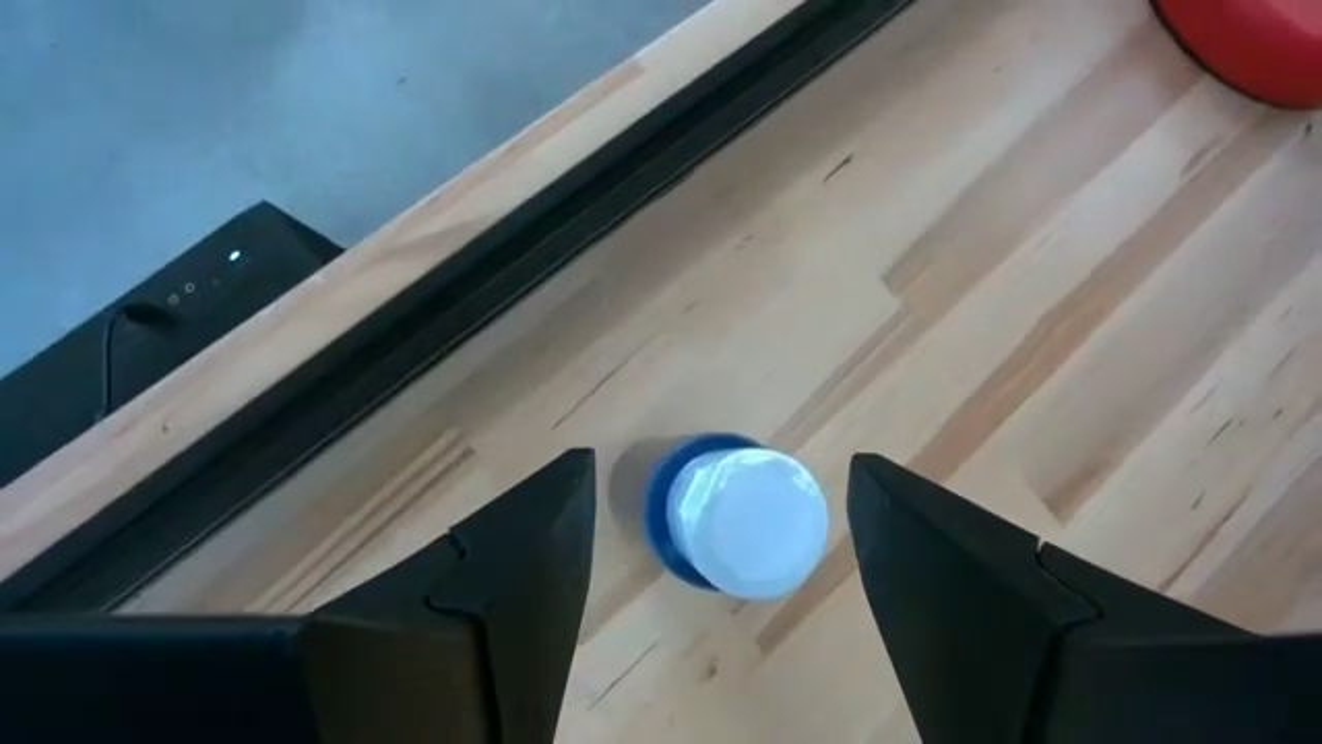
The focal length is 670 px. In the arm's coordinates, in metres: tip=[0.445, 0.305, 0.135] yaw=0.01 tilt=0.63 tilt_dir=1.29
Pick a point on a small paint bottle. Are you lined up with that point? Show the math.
Small paint bottle: at (746, 523)
Where the gripper would land if lowered vertically: (712, 498)
Error right in the picture ≈ 0.006 m
Error up in the picture ≈ -0.004 m
Picture right, in the arm's axes = (cos(yaw), sin(yaw)) = (cos(0.01), sin(0.01)) = (1.000, 0.010)
Picture up, in the arm's axes = (-sin(yaw), cos(yaw)) = (-0.010, 1.000)
Move = error right · picture right + error up · picture up = 0.006 · (1.000, 0.010) + (-0.004) · (-0.010, 1.000) = (0.006, -0.004) m
New position = tip + move = (0.445, 0.305) + (0.006, -0.004) = (0.451, 0.301) m
Length of the move = √(0.006² + (-0.004)²) = 0.007 m
Lined up (within 0.02 m)? 0.007 < 0.02, so yes
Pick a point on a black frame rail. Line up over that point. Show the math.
Black frame rail: at (517, 269)
Where the gripper would land if lowered vertically: (712, 498)
Error right in the picture ≈ -0.039 m
Error up in the picture ≈ 0.073 m
Picture right, in the arm's axes = (cos(yaw), sin(yaw)) = (cos(0.01), sin(0.01)) = (1.000, 0.010)
Picture up, in the arm's axes = (-sin(yaw), cos(yaw)) = (-0.010, 1.000)
Move = error right · picture right + error up · picture up = -0.039 · (1.000, 0.010) + 0.073 · (-0.010, 1.000) = (-0.040, 0.073) m
New position = tip + move = (0.445, 0.305) + (-0.040, 0.073) = (0.405, 0.378) m
Length of the move = √((-0.040)² + 0.073²) = 0.083 m
Lined up to begin with (within 0.02 m)? 0.083 ≥ 0.02, so no
